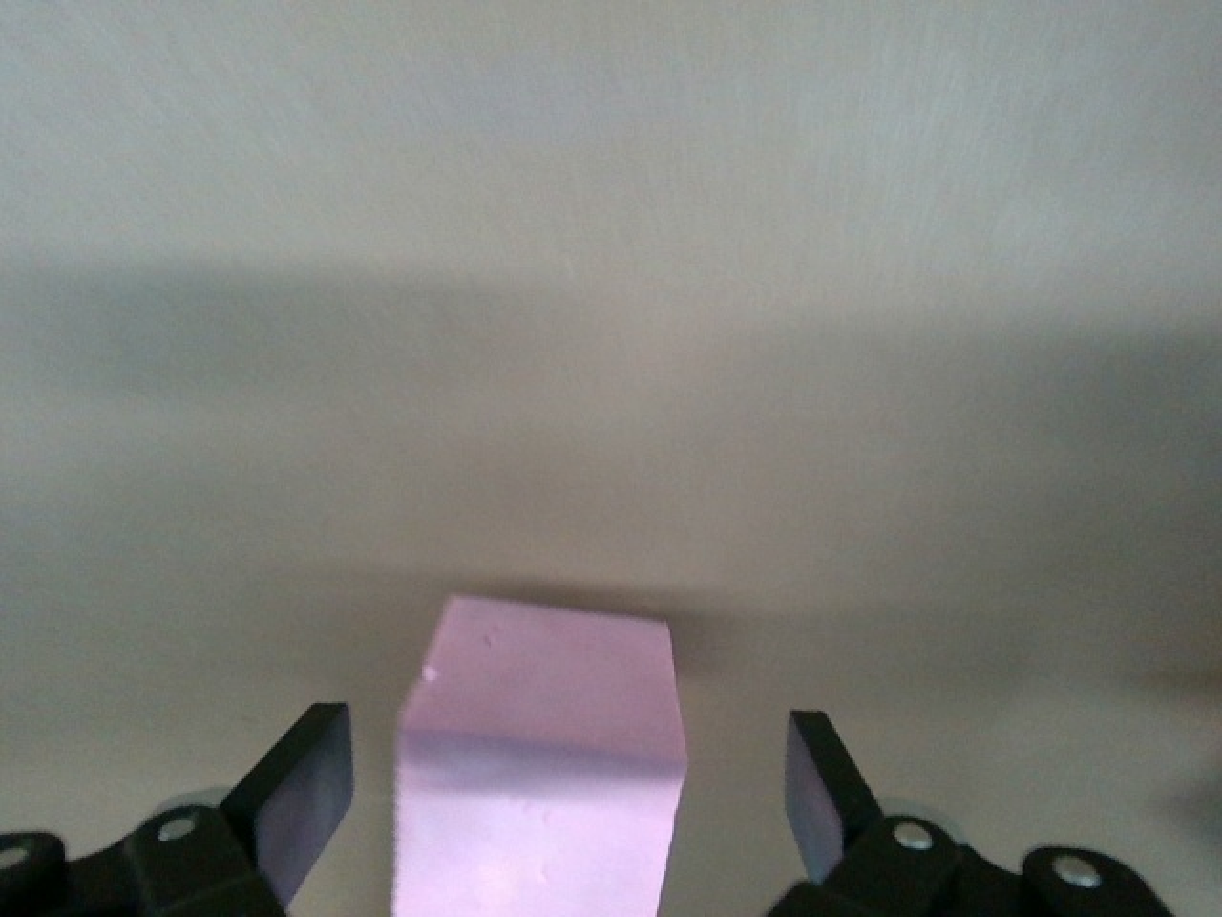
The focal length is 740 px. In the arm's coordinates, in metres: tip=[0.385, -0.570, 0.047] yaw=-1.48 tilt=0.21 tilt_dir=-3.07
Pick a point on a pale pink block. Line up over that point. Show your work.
Pale pink block: pixel (541, 730)
Spot straight below the gripper: (570, 746)
Gap right in the image ≈ -0.005 m
Gap up in the image ≈ 0.011 m
Image right, in the arm's axes = (cos(yaw), sin(yaw)) = (cos(-1.48), sin(-1.48)) = (0.091, -0.996)
Image up, in the arm's axes = (-sin(yaw), cos(yaw)) = (0.996, 0.091)
Move = gap right · image right + gap up · image up = -0.005 · (0.091, -0.996) + 0.011 · (0.996, 0.091) = (0.011, 0.006) m
Goal = tip + move = (0.385, -0.570) + (0.011, 0.006) = (0.396, -0.564) m
Length of the move = √(0.011² + 0.006²) = 0.013 m
Lined up already (within 0.02 m)? 0.013 < 0.02, so yes
